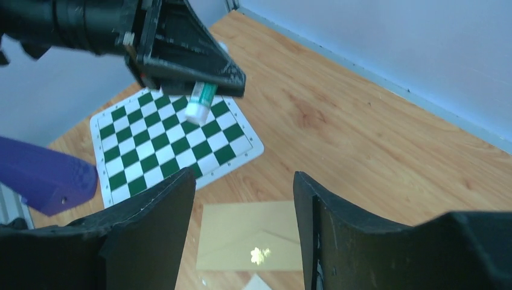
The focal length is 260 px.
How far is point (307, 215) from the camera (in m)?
0.11
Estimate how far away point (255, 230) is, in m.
0.43
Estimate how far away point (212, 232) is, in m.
0.44
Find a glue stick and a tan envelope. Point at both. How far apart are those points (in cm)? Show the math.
Glue stick: pixel (203, 92), depth: about 22.2 cm
Tan envelope: pixel (249, 241), depth: about 42.4 cm
Gap in the image plane: about 20.9 cm
Depth gap = 42.4 - 22.2 = 20.2 cm
Straight-line distance = sqrt(gap in the image plane^2 + depth gap^2) = sqrt(20.9^2 + 20.2^2) = 29.1 cm
